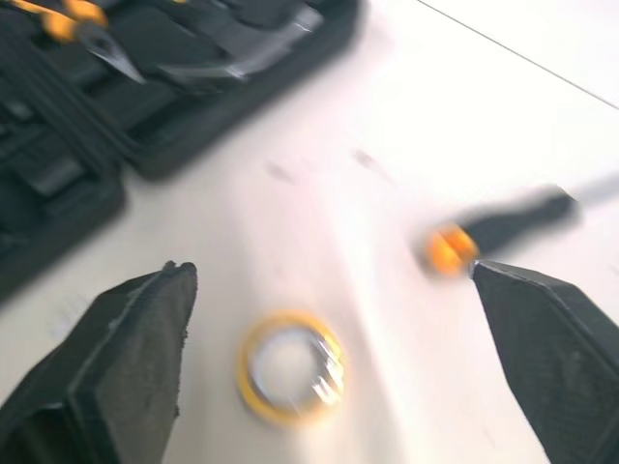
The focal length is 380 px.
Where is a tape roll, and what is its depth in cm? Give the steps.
Position in the image: (290, 367)
Endpoints: (291, 310), (291, 424)
Span in pixels = 424 − 310 = 114 px
Actual span ≈ 4.8 cm
Distance = focal length × actual span / span in pixels = 380 × 4.8 / 114 = 16.0 cm
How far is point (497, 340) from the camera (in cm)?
8.8
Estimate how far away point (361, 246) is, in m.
0.194
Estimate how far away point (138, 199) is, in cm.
20.8
